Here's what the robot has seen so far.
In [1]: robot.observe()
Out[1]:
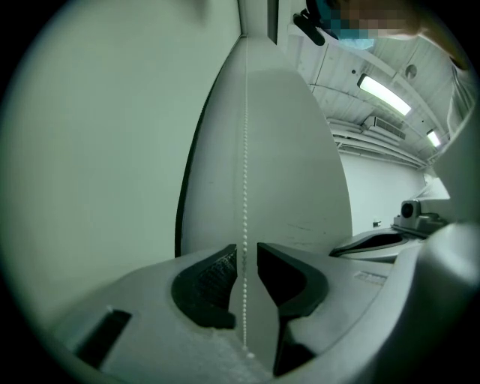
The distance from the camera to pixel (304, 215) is 0.12 metres.
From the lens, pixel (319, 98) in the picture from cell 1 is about 1.09 metres away.
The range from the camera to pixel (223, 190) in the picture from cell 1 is 0.14 metres.
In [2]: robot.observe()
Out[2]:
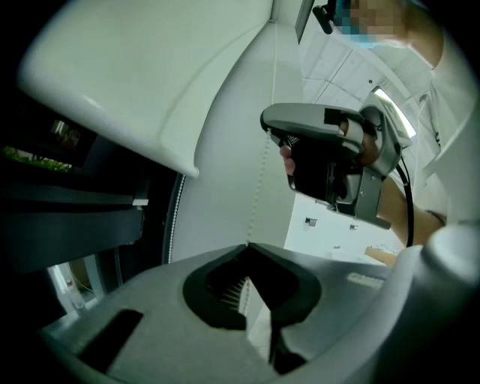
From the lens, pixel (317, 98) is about 1.19 metres away.
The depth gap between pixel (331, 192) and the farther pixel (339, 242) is 1.52 metres.
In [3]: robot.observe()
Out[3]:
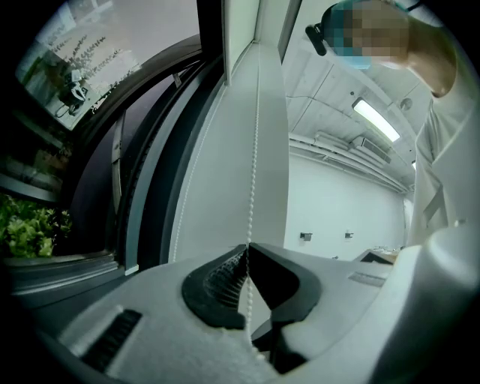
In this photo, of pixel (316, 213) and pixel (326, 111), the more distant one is pixel (316, 213).
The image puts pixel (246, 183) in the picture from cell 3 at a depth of 0.23 metres.
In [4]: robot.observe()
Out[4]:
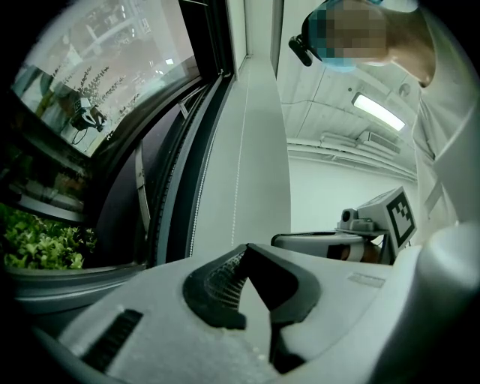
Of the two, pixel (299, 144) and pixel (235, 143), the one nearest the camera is pixel (235, 143).
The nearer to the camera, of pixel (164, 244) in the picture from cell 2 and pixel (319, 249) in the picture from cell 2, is pixel (164, 244) in the picture from cell 2.
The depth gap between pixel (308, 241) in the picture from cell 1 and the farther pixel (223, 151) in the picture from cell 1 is 0.04 metres.
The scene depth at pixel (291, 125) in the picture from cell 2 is 0.09 metres.
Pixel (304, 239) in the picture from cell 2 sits 1.68 metres from the camera.
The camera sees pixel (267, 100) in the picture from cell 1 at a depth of 0.18 metres.
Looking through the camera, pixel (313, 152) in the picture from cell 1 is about 0.14 metres away.
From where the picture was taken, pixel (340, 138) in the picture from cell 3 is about 1.58 metres away.
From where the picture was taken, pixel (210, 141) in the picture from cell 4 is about 0.30 metres away.
